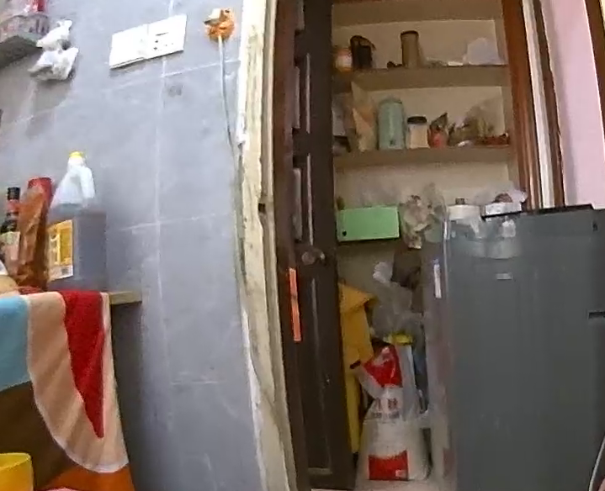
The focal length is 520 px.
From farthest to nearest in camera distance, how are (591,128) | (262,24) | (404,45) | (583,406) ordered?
(404,45)
(591,128)
(583,406)
(262,24)

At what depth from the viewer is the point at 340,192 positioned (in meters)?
2.19

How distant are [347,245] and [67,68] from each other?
1.27 metres

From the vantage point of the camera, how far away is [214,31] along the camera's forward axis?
3.104 feet

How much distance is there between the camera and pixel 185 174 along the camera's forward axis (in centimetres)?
94.2

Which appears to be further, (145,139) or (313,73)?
(313,73)

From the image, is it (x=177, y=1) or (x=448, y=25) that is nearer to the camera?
(x=177, y=1)

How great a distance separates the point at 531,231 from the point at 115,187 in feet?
3.07

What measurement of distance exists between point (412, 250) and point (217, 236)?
1.06 metres

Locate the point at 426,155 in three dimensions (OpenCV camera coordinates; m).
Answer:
(0.507, -0.390, 2.142)

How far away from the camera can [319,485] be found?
64.61 inches

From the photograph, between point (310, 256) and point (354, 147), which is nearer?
point (310, 256)

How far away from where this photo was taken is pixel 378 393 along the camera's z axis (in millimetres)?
1704

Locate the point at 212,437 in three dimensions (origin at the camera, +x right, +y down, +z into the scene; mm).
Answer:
(-177, 341, 899)

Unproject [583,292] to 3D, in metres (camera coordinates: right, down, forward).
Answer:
(0.680, 0.097, 1.126)

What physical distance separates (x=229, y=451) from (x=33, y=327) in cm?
44.2

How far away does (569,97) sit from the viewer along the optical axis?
1.63 meters

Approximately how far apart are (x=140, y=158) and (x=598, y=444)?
125.8cm

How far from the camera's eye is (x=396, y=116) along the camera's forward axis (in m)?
2.16

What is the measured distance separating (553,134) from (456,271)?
1.01 meters

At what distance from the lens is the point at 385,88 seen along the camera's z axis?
7.338 feet

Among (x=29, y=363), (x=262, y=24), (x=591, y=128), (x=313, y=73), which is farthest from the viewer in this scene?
(x=313, y=73)

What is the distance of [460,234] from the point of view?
118.2 cm
